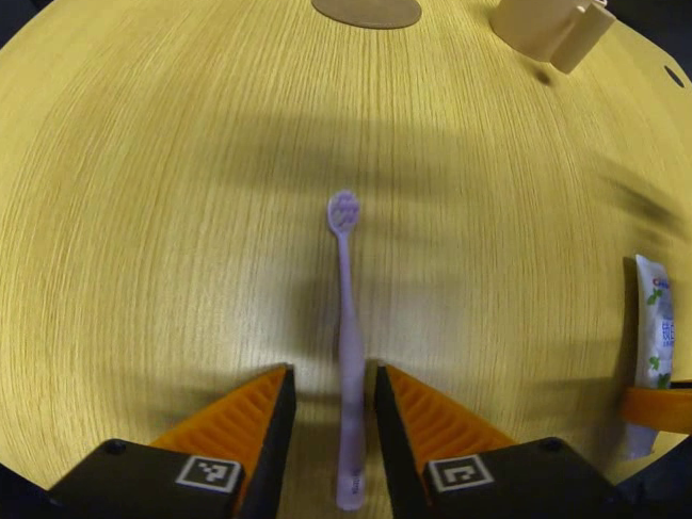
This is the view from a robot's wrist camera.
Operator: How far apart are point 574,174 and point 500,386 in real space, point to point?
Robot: 143 mm
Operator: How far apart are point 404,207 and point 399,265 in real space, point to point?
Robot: 30 mm
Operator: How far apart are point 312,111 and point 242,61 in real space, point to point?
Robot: 61 mm
